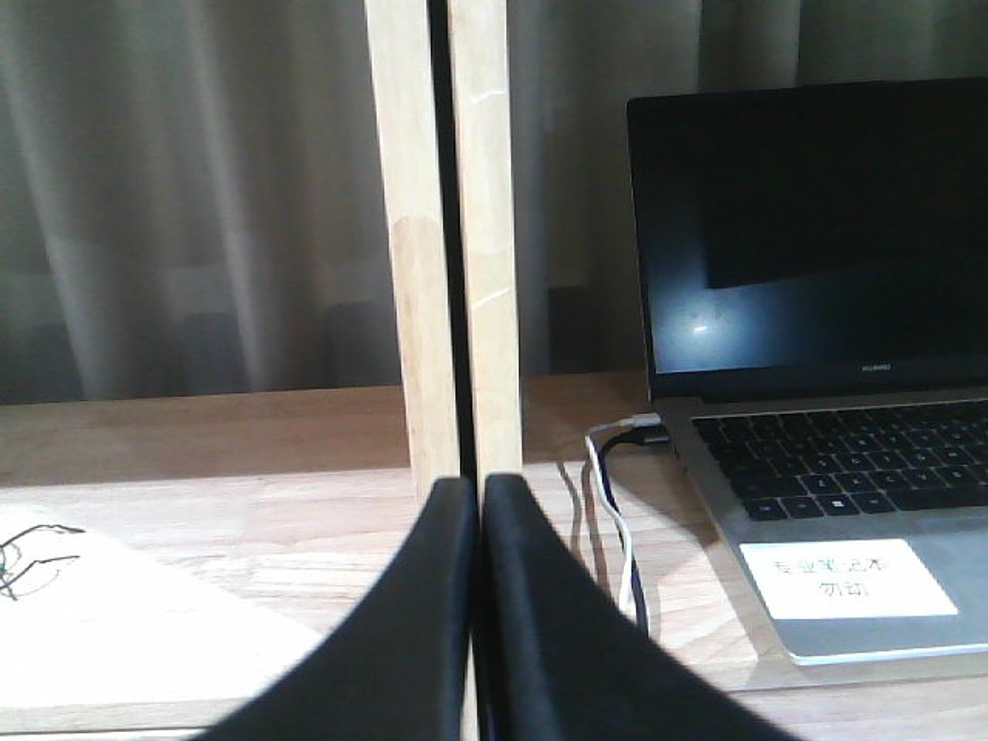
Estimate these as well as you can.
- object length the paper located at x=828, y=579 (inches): 3.2
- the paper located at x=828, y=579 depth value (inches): 14.0
